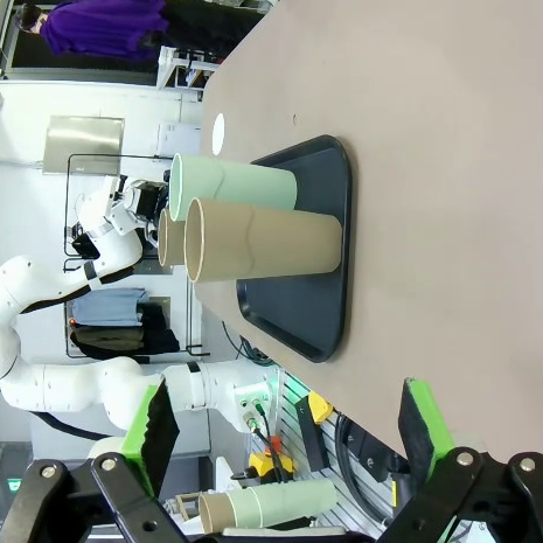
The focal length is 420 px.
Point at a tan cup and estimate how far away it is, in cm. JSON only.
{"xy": [235, 239], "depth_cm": 39.1}
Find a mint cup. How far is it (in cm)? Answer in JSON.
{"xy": [199, 178], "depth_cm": 48.5}
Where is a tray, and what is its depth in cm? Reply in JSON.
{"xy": [300, 310], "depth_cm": 54.4}
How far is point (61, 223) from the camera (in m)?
3.782
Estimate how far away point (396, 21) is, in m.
0.356
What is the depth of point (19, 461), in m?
3.787
